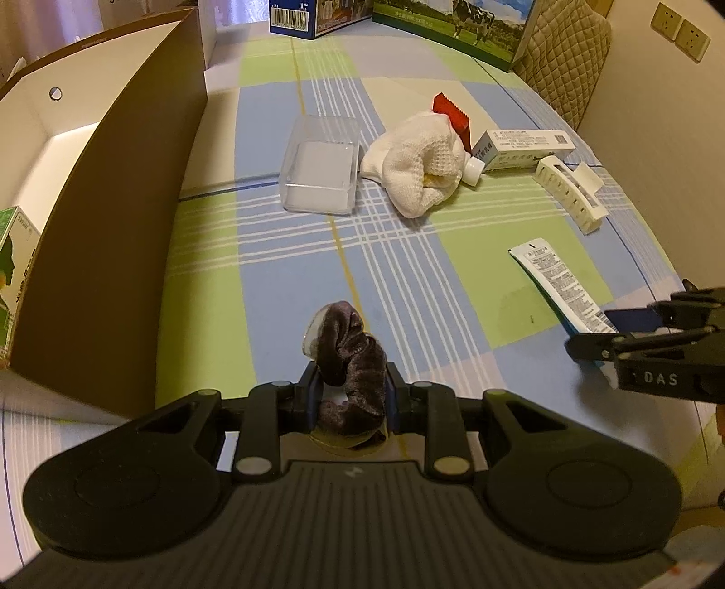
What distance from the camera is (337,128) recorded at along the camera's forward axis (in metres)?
0.294

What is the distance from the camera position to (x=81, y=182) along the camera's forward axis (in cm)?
10.2

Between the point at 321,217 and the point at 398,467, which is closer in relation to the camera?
the point at 398,467

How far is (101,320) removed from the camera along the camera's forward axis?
0.120m

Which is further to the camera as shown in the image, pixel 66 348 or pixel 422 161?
pixel 422 161

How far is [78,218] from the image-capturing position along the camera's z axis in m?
0.102

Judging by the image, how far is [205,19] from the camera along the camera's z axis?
11.89 inches

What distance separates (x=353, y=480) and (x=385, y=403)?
2.57 inches

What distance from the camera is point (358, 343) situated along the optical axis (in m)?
0.134

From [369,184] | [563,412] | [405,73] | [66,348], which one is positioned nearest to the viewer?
[66,348]

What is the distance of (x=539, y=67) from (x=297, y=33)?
56.4 cm

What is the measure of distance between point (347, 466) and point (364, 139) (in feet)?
0.937

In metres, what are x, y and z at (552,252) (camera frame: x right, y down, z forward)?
(0.162, -0.029, 0.240)

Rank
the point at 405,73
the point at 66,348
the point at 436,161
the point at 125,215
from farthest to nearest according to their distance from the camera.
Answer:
the point at 405,73
the point at 436,161
the point at 125,215
the point at 66,348

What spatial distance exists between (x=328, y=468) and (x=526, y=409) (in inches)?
2.19

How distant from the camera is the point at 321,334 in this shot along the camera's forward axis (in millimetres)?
131

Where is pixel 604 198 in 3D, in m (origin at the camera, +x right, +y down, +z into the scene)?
(0.292, -0.104, 0.302)

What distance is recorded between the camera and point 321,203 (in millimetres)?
246

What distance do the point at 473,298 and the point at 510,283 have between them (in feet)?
0.119

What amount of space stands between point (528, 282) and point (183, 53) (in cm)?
33.6

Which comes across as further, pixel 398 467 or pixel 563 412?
pixel 563 412

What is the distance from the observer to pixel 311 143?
279 millimetres

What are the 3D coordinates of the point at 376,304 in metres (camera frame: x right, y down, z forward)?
(0.015, 0.010, 0.210)
